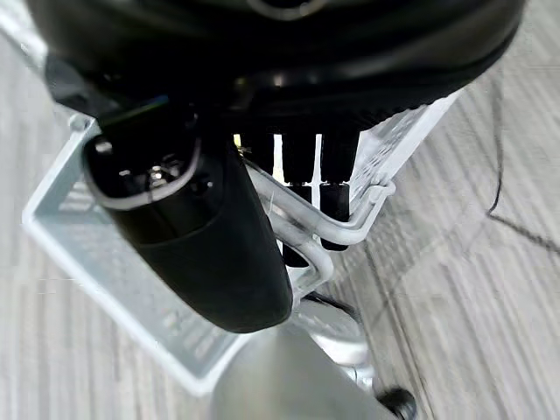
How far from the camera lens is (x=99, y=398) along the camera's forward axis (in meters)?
0.632

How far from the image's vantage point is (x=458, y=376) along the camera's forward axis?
0.506 m

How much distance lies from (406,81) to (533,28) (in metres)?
0.973

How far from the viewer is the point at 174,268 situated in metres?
0.056

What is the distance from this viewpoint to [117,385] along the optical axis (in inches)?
24.86

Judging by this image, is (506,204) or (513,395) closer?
(513,395)

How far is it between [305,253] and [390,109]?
62 millimetres

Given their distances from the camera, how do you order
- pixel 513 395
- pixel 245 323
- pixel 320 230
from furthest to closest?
pixel 513 395, pixel 320 230, pixel 245 323

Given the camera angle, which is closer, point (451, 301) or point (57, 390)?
point (451, 301)

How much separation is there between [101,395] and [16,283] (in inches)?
17.24

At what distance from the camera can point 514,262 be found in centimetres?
53.6

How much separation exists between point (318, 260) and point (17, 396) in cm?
101.6

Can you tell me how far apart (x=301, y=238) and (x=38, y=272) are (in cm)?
97.7

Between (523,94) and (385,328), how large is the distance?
63.3 cm

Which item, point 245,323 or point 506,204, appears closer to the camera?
point 245,323

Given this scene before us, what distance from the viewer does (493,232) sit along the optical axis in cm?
55.7

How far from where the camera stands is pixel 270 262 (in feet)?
0.225

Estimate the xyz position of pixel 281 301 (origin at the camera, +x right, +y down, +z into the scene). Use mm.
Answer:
(1, 24, 77)

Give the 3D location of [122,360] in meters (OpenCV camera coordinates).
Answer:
(-0.385, 0.350, 0.645)

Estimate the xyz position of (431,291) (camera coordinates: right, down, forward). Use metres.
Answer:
(0.318, 0.154, 0.549)

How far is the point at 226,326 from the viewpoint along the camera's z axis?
0.073m

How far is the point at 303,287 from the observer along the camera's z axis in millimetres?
133

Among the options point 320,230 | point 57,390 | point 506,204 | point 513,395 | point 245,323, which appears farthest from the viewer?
point 57,390
